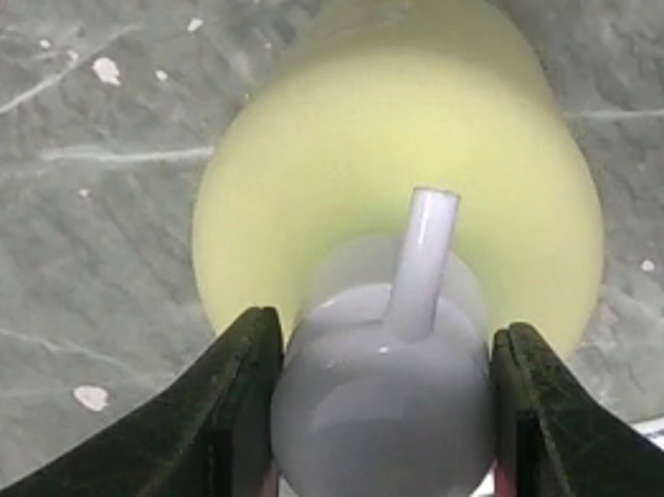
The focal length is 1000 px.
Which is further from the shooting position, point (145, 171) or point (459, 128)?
point (145, 171)

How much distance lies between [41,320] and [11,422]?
3.9 centimetres

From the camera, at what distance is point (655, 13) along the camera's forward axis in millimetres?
274

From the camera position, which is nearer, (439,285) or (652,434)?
(439,285)

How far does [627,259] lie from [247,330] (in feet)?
0.647

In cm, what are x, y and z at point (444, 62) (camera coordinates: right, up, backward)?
(2.0, 3.2, -17.0)

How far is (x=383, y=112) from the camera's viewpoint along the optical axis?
166 mm

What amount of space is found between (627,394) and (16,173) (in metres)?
0.202

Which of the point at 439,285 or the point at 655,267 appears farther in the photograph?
the point at 655,267

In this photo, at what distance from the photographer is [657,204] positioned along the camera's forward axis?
295 millimetres

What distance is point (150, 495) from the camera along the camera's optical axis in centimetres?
8.0

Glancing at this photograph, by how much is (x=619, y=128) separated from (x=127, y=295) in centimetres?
15.8

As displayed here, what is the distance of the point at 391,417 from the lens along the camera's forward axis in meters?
0.129

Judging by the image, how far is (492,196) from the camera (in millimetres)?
164

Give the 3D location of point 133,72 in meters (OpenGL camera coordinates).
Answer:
(-0.056, 0.050, -0.290)

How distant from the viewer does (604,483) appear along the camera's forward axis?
8.3 cm

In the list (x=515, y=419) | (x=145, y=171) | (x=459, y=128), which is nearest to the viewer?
(x=515, y=419)

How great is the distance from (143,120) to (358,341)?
0.593 feet

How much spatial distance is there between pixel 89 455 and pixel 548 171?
10.1 cm

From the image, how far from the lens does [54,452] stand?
1.113ft

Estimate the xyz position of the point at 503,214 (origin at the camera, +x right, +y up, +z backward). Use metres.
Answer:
(0.029, 0.006, -0.165)

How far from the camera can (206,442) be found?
96mm

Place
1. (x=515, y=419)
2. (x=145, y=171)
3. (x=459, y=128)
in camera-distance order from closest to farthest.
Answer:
(x=515, y=419) < (x=459, y=128) < (x=145, y=171)
